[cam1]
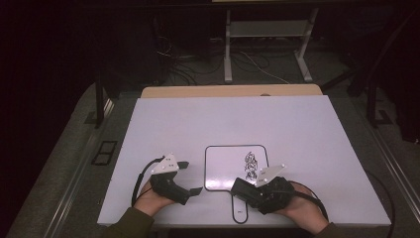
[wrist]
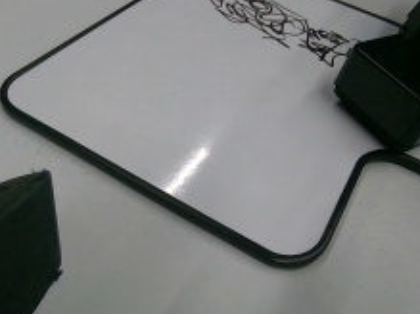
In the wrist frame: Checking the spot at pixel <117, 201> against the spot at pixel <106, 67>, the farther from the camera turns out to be the spot at pixel <106, 67>.
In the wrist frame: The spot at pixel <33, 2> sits 0.248 m from the camera.
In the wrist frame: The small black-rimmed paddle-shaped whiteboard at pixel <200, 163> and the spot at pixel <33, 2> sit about 0.154 m from each other.
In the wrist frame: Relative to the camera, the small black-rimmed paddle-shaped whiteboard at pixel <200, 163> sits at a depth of 0.177 m.
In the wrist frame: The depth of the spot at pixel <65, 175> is 0.169 m.
